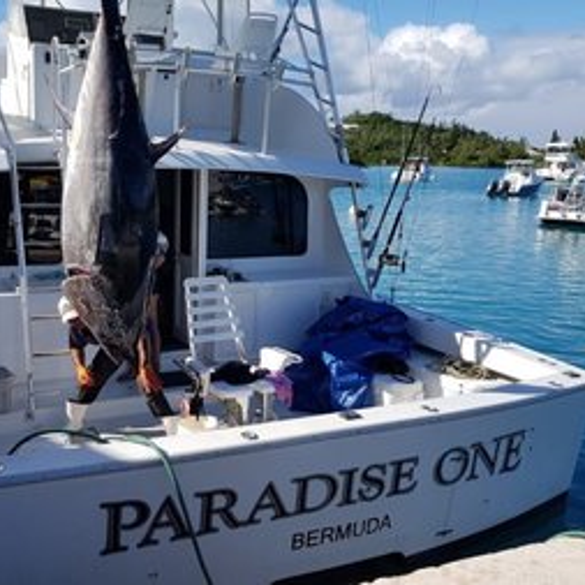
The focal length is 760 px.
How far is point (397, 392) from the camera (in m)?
4.934
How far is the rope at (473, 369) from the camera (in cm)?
503.1
